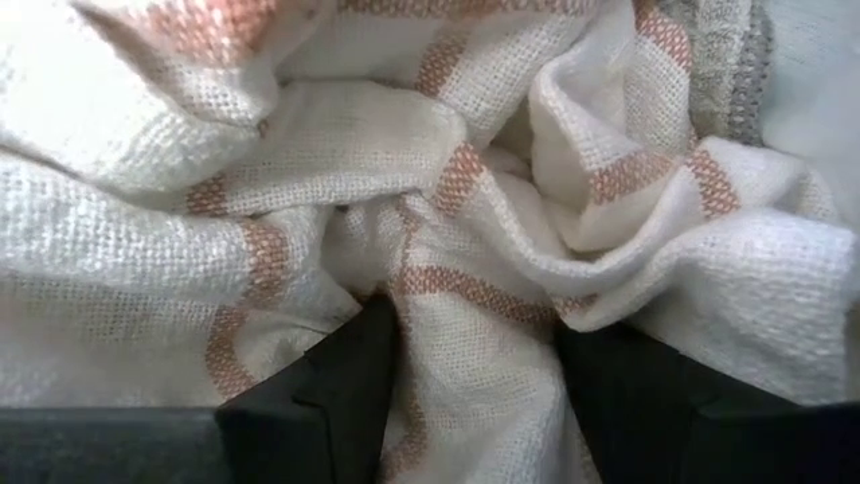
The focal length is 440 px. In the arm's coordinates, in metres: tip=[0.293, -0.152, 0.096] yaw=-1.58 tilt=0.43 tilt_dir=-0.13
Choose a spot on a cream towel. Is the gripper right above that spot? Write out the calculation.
Cream towel: pixel (444, 202)
Spot straight below the gripper: (474, 321)
Offset right in the image ≈ -0.010 m
Offset up in the image ≈ 0.026 m
Image right, in the arm's axes = (cos(yaw), sin(yaw)) = (cos(-1.58), sin(-1.58)) = (-0.009, -1.000)
Image up, in the arm's axes = (-sin(yaw), cos(yaw)) = (1.000, -0.009)
Move = offset right · image right + offset up · image up = -0.010 · (-0.009, -1.000) + 0.026 · (1.000, -0.009) = (0.026, 0.010) m
Target = tip + move = (0.293, -0.152) + (0.026, 0.010) = (0.319, -0.142) m
Distance to move = √(0.026² + 0.010²) = 0.028 m
Lined up (within 0.02 m)? 0.028 ≥ 0.02, so no
